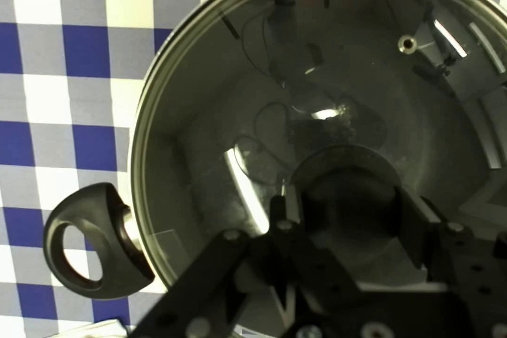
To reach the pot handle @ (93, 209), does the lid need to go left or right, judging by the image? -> Left.
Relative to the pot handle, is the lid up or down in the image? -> Up.
